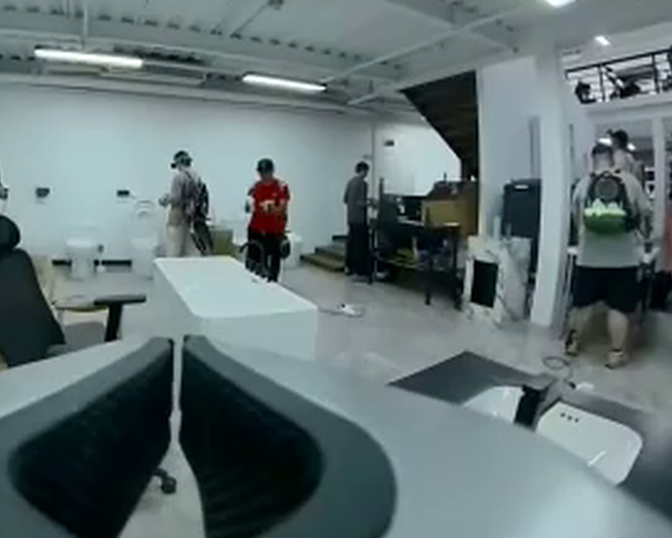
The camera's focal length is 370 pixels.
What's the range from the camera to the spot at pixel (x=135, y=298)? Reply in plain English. From the lens, the spot at pixel (x=135, y=298) is about 160.9 cm away.
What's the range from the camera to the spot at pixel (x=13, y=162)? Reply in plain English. From the lens, the spot at pixel (x=13, y=162) is about 332.6 cm away.
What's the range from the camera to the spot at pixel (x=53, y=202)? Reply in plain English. From the lens, the spot at pixel (x=53, y=202) is about 375.8 cm away.
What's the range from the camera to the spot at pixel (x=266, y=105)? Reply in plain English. From the lens, the spot at pixel (x=266, y=105) is about 499.3 cm away.
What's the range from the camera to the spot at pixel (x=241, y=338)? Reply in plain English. From the lens, the spot at pixel (x=241, y=338) is about 212.6 cm away.
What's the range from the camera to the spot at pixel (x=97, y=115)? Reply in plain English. From the lens, the spot at pixel (x=97, y=115) is about 379.0 cm away.
